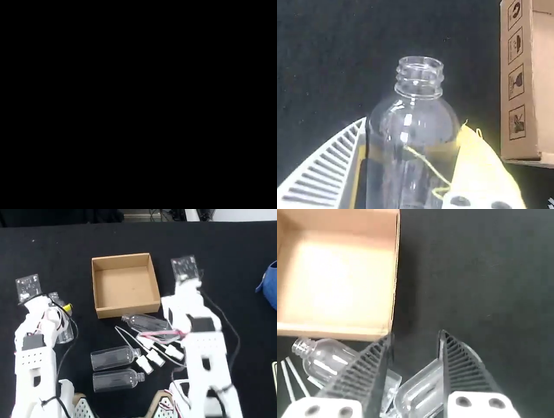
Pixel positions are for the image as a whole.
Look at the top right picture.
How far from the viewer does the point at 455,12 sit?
241 millimetres

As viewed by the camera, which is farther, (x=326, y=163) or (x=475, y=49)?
(x=475, y=49)

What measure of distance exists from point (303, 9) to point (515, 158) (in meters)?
0.22

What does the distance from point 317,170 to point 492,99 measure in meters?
0.17

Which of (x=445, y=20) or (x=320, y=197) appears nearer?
(x=320, y=197)

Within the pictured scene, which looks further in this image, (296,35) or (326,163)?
(296,35)

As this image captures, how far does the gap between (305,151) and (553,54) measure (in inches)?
9.10

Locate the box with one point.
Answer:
(518,87)

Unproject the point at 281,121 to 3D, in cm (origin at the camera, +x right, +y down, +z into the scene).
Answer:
(-10.8, 1.3, 19.9)

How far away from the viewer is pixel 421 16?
0.773 ft

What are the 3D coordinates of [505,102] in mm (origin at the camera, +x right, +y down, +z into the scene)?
(73, -2, 210)

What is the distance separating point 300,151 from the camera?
0.635 ft

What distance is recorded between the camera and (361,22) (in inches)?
9.06

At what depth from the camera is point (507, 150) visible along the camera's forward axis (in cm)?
19.6

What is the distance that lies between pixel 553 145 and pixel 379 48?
0.17 meters

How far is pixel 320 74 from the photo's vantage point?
0.693ft

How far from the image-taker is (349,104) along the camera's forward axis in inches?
8.12

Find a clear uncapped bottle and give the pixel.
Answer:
[416,127]

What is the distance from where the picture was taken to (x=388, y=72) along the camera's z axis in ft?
0.71
